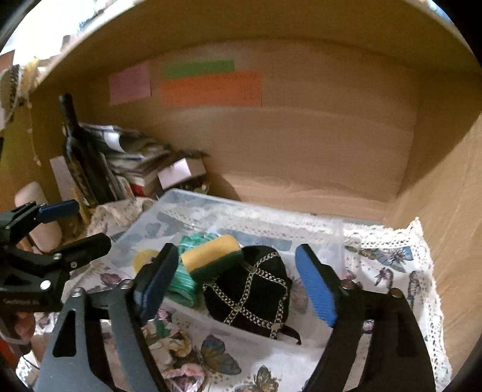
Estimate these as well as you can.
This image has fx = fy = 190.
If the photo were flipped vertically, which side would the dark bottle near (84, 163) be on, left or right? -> left
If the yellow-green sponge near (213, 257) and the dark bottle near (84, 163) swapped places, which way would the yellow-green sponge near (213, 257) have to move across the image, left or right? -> left
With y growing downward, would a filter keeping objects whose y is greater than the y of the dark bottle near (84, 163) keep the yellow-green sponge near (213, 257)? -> yes
